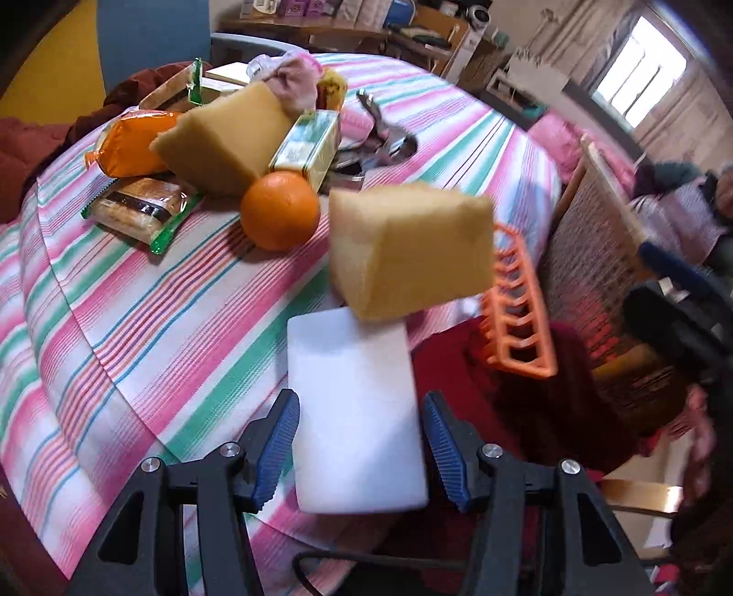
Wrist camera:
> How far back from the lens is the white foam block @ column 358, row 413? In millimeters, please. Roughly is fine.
123
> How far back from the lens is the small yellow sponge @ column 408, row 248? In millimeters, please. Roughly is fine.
119
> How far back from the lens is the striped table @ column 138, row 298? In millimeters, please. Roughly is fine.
134
